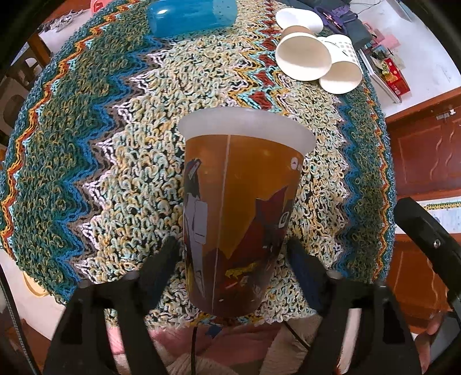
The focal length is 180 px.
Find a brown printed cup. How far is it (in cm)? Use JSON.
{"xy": [245, 156], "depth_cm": 7.3}
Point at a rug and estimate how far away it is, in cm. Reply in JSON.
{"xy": [92, 180], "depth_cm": 11.6}
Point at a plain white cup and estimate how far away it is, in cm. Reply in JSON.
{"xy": [303, 57], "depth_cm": 16.2}
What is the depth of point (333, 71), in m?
0.177
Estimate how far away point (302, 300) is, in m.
0.161
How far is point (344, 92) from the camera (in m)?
0.201
